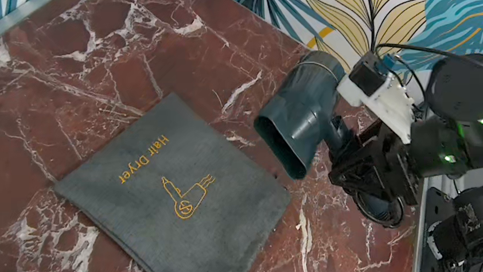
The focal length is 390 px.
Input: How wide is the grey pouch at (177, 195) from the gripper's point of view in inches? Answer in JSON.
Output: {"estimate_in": 9.7}
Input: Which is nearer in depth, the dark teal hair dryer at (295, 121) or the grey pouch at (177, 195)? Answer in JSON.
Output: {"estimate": "dark teal hair dryer"}
